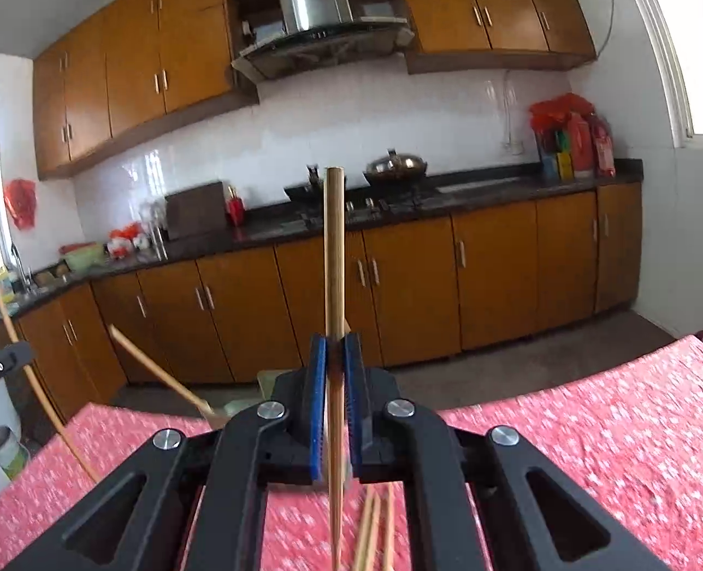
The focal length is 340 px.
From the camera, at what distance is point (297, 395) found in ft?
0.29

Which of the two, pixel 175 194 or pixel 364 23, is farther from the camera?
pixel 175 194

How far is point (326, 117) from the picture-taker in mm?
1709

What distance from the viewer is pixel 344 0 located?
1226mm

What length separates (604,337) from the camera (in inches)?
53.73

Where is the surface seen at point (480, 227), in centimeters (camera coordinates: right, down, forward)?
(54.6, -23.7, 133.2)

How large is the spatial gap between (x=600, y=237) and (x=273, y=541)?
1.74 metres

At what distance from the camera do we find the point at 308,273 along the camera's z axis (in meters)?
1.41

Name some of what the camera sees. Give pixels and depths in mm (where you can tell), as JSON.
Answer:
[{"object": "red floral tablecloth", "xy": [609, 451]}, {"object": "chopstick", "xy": [335, 254], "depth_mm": 111}]

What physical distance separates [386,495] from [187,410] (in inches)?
58.38

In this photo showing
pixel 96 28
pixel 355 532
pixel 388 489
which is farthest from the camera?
pixel 96 28

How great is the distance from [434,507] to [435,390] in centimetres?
144.6

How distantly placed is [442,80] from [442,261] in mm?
1091

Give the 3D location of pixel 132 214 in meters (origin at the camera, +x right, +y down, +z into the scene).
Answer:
(-1.486, -0.461, 1.907)

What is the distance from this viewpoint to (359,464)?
2.73 inches

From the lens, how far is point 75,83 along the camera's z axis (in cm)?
125.7

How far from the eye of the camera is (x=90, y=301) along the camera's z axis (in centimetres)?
145.6

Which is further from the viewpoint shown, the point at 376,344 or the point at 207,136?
the point at 207,136
